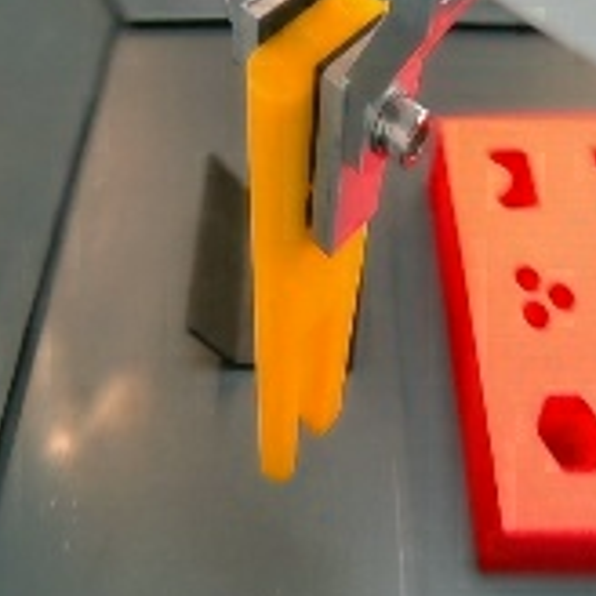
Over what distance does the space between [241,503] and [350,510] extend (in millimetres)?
64

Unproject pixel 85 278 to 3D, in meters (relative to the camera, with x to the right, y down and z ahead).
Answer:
(-0.158, -0.011, 0.415)

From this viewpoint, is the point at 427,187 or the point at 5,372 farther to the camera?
the point at 427,187

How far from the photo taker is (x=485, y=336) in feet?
1.08

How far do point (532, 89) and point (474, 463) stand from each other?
0.29m

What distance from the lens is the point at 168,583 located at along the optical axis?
317mm

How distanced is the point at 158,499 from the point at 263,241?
0.23m

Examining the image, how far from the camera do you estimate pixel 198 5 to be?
54.7 centimetres

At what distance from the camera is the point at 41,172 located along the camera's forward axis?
0.43 m

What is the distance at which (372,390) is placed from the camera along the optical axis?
1.219 ft

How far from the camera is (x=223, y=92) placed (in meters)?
0.51

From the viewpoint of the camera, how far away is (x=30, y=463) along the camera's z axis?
0.35 m

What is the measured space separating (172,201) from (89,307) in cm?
9.2

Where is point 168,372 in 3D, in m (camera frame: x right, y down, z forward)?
(-0.087, 0.038, 0.379)

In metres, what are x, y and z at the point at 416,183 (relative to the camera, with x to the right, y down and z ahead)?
(0.093, -0.068, 0.454)

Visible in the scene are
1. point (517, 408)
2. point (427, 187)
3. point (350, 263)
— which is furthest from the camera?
point (427, 187)

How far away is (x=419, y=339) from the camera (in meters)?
0.39

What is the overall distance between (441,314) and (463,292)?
1.82 inches

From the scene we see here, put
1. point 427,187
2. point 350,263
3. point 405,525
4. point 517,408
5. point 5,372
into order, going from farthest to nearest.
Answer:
point 427,187, point 5,372, point 405,525, point 517,408, point 350,263

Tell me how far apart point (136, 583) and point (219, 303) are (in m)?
0.14

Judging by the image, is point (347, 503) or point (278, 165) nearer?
point (278, 165)

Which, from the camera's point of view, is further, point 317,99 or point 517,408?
point 517,408

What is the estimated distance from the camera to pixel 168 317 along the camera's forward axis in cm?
39.8
